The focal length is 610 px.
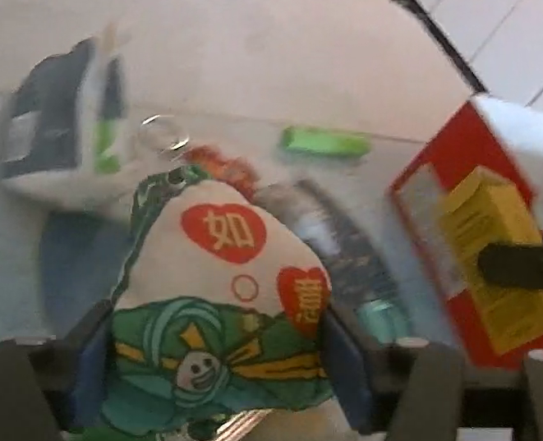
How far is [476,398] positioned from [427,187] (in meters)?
0.349

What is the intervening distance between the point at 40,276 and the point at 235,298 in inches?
6.58

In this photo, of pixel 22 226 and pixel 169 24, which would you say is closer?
pixel 22 226

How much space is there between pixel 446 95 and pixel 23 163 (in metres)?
0.473

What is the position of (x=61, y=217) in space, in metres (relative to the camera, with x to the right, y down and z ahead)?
(-0.104, -0.001, 0.293)

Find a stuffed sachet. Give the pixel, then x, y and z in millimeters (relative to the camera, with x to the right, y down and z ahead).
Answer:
(224, 295), at (-10, 16, 133)

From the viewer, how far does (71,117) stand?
0.931ft

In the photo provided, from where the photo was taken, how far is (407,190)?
446 millimetres

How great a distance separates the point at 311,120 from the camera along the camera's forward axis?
0.460m

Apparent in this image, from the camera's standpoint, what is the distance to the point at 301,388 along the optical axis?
0.139 metres

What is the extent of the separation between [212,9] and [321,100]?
0.119m

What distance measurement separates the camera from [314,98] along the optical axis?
1.581ft

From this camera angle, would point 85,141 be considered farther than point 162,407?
Yes

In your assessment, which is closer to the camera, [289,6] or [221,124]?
[221,124]

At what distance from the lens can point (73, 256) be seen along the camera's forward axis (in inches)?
11.18

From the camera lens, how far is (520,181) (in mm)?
371

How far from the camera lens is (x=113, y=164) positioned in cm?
27.9

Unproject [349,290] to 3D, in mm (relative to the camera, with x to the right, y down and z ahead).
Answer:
(47, 42, 368)
